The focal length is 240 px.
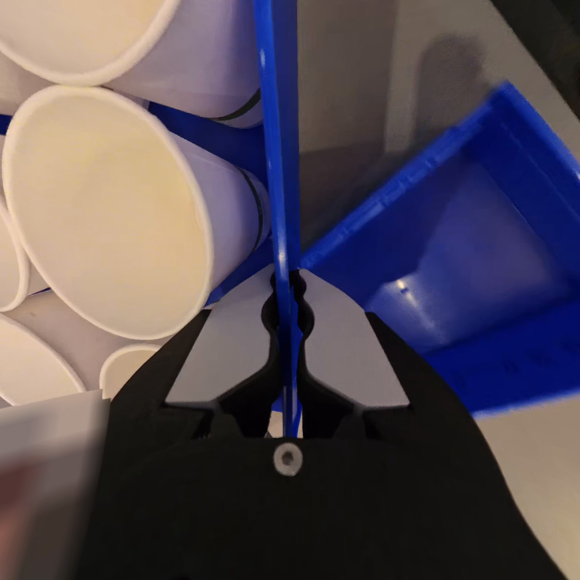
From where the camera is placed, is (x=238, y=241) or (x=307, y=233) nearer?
(x=238, y=241)

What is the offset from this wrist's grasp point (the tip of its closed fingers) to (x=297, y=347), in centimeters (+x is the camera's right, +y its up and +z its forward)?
(0.4, -4.2, -0.9)

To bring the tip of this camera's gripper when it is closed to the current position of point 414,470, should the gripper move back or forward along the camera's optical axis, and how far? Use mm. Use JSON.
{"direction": "back", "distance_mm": 95}

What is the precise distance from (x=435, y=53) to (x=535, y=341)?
0.963 ft

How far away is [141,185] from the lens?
0.106 meters

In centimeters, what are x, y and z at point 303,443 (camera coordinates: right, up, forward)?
(0.3, -3.2, 5.1)

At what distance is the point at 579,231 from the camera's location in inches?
7.07

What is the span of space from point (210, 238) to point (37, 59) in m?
0.071

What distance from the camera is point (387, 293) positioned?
0.319 metres

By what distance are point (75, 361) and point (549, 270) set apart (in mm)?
396

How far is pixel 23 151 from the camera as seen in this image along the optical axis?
0.087 metres

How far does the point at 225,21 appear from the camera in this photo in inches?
2.93

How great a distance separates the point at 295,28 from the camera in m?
0.117

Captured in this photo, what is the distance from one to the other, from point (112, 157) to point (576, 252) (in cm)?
32.6

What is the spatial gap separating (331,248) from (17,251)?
0.244 m

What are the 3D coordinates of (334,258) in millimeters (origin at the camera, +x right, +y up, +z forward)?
(62, 44, 334)

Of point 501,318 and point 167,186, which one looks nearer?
point 167,186

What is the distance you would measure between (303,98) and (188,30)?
0.912ft

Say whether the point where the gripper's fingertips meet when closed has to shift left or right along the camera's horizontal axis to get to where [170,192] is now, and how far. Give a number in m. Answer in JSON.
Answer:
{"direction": "left", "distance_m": 0.054}

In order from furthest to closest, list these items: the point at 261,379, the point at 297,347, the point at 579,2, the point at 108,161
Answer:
the point at 579,2
the point at 297,347
the point at 108,161
the point at 261,379

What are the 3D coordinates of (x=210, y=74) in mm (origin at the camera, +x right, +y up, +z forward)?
(-28, 76, 86)

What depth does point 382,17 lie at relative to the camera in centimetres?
24.3

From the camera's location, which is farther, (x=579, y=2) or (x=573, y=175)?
(x=579, y=2)

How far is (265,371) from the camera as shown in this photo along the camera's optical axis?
0.231 feet

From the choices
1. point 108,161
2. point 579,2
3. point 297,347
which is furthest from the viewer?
point 579,2

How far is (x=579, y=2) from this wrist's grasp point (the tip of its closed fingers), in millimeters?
317

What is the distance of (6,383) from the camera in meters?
0.144
